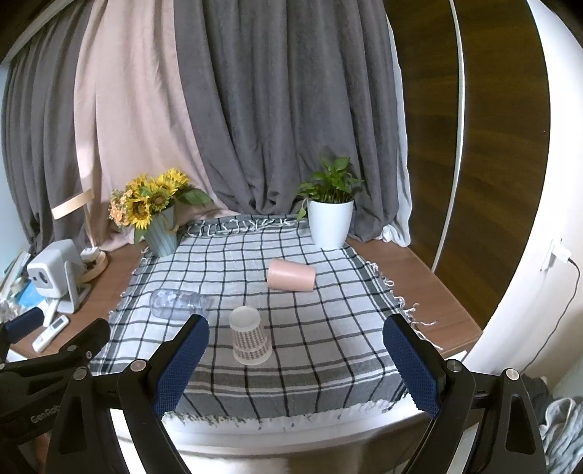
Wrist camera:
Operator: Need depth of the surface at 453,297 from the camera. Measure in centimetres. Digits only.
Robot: 49.5
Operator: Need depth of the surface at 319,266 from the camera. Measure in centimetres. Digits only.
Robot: 64.2
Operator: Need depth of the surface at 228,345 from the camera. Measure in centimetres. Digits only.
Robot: 40.8
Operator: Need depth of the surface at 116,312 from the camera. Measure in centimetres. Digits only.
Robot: 46.3
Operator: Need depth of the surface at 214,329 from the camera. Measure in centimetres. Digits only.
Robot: 44.7
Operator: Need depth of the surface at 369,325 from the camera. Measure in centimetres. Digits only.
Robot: 44.1
